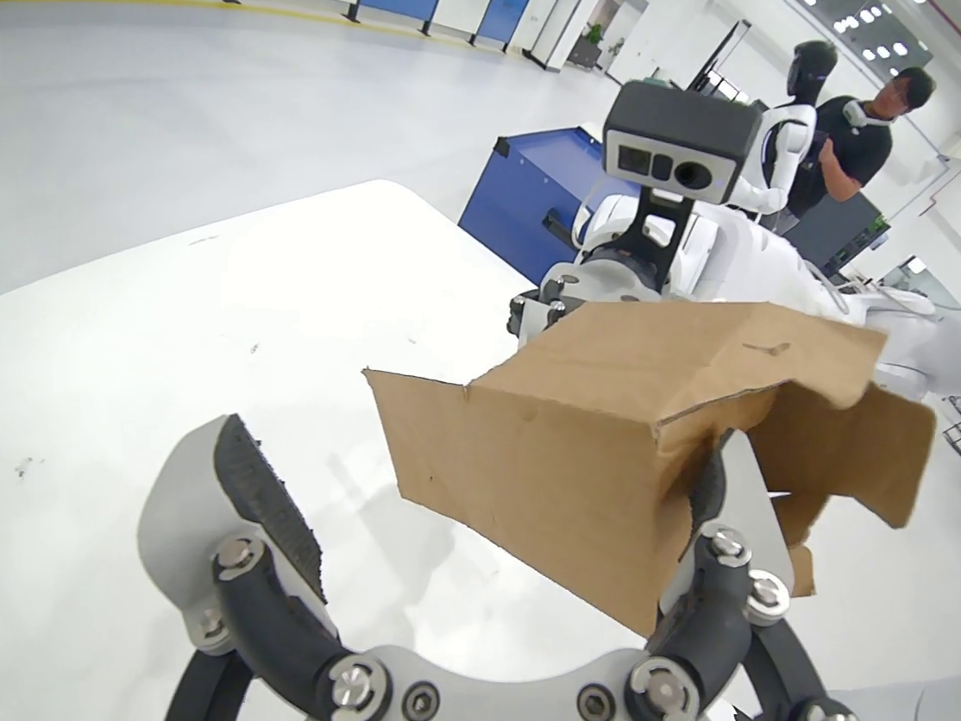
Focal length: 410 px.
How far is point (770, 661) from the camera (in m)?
0.072
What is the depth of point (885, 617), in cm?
212.6
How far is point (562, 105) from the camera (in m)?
4.755
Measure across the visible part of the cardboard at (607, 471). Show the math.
Real span ≈ 17.8 cm
Endpoints: (444, 514), (898, 397)
Apparent span = √((898 - 444)² + (514 - 397)²) = 469 px
